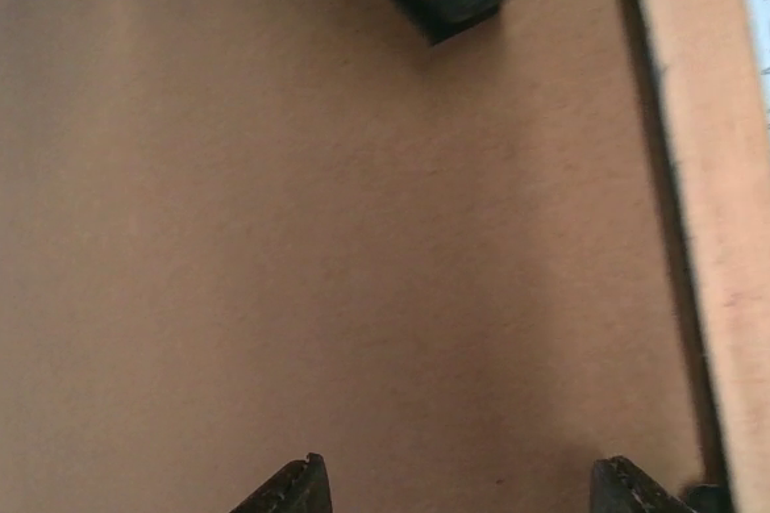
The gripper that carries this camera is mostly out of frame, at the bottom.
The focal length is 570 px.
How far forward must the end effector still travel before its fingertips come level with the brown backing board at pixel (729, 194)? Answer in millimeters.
14 mm forward.
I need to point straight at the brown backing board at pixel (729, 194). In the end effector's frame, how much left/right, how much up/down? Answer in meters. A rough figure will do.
The gripper should go 0.04 m to the right and 0.05 m up.
